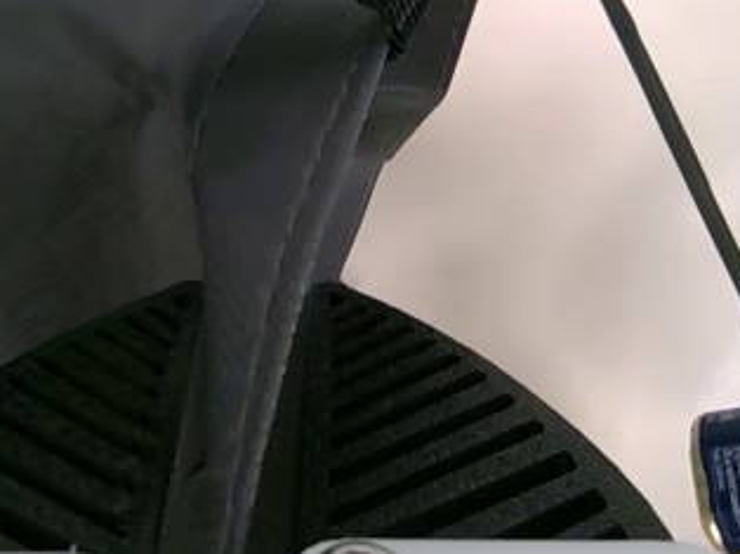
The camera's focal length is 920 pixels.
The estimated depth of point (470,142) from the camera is 0.465 meters.
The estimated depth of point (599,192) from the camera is 0.502 meters.
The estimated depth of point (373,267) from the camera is 0.419 meters.
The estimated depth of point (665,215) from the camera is 0.523 meters.
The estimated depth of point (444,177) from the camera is 0.451 meters.
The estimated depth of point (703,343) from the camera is 0.513 meters.
